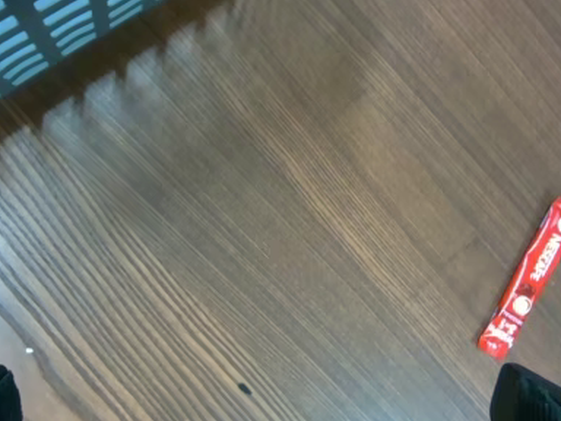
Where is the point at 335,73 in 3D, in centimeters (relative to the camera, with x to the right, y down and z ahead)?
(4.5, -11.5, 40.5)

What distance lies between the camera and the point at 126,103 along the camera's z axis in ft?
1.187

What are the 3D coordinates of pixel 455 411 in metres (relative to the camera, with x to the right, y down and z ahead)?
(0.156, 0.181, 0.428)

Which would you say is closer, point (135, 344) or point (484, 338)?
point (135, 344)

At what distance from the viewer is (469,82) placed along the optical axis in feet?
1.431

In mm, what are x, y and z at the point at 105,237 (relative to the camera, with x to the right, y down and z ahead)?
(-134, 21, 356)

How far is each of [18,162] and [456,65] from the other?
375mm

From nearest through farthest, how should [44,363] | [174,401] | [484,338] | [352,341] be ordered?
[44,363] < [174,401] < [352,341] < [484,338]

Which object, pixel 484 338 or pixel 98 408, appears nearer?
pixel 98 408

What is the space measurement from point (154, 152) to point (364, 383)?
26.1cm

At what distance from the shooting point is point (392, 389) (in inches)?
16.25

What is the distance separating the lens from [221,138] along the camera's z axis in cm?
37.9

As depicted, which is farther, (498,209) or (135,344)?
(498,209)

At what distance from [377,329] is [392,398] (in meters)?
0.063

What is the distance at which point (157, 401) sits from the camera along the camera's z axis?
364mm

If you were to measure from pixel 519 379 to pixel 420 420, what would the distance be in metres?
0.374

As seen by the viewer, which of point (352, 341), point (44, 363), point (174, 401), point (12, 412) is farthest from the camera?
point (352, 341)

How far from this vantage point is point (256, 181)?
1.266 ft

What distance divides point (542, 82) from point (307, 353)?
1.084 ft

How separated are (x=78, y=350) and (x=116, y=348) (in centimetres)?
2.8

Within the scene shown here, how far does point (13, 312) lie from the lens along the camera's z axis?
33.9 centimetres

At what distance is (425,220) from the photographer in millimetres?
423

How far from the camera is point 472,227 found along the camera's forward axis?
0.435 m
